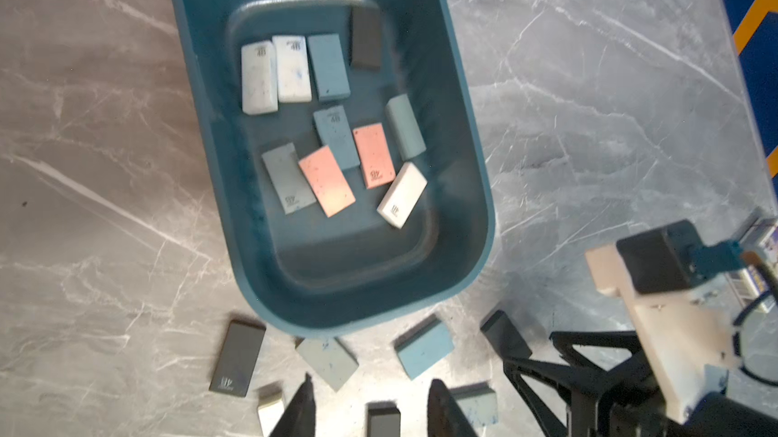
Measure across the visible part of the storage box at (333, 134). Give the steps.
True size ≈ 16.4 cm
Endpoints: (208, 162), (471, 104)
Apparent size = √((471 − 208)² + (162 − 104)²) = 269 px
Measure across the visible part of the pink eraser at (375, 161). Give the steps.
True size ≈ 4.6 cm
Endpoints: (365, 126), (382, 185)
Apparent size = √((382 − 365)² + (185 − 126)²) = 61 px
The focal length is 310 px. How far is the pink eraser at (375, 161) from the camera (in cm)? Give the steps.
Distance from the camera = focal length × true size ÷ apparent size = 310 × 4.6 ÷ 61 = 23.4 cm
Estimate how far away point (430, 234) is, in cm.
25.6
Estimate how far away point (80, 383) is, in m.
0.199
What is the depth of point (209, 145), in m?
0.163
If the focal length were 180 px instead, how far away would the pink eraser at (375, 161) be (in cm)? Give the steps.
Distance from the camera = focal length × true size ÷ apparent size = 180 × 4.6 ÷ 61 = 13.6 cm
